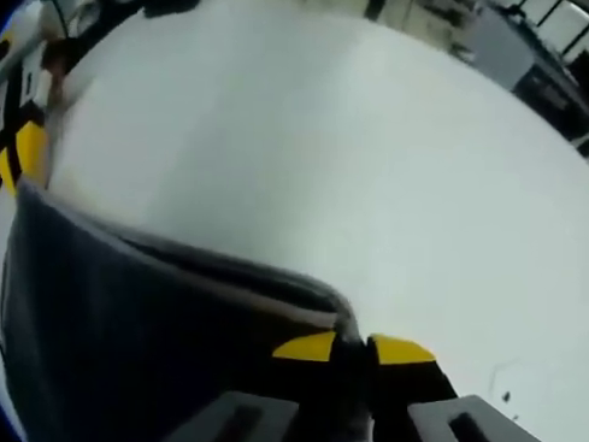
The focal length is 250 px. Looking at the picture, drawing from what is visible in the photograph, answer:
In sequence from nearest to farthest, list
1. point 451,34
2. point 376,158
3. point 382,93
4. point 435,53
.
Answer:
point 376,158 < point 382,93 < point 435,53 < point 451,34

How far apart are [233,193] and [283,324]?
91 mm

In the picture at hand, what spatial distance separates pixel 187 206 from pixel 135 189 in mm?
48

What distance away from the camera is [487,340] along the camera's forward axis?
0.477 ft

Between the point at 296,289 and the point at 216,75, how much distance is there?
207 millimetres

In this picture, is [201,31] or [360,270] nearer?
[360,270]

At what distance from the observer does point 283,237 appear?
16.2cm

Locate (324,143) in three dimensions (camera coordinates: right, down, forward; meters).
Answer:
(0.022, -0.060, 0.193)

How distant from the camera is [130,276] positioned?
5.14 inches

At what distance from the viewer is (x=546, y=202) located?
0.701ft

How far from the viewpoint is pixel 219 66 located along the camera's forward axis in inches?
8.48

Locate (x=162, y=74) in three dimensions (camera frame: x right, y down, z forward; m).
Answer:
(-0.145, -0.146, 0.207)

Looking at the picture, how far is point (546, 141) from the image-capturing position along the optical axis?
0.276 metres

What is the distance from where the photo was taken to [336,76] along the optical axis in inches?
8.95

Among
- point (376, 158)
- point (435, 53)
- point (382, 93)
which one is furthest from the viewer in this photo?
point (435, 53)

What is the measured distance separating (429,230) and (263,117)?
160mm

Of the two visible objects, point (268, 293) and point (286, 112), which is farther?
point (286, 112)

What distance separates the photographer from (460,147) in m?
0.216

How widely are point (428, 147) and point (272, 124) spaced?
0.142m

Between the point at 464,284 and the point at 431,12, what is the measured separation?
141.41 inches

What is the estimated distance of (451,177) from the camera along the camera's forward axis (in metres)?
0.198

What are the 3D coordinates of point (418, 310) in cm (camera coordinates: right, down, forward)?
(8.2, 6.2, 15.2)

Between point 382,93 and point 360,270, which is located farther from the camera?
point 382,93
